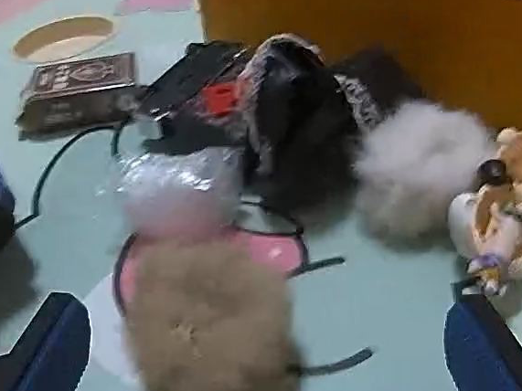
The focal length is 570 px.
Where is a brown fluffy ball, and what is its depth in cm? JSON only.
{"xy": [208, 319], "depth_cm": 13.2}
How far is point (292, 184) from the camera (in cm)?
19.5
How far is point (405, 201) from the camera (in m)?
0.181
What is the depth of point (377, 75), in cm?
21.3
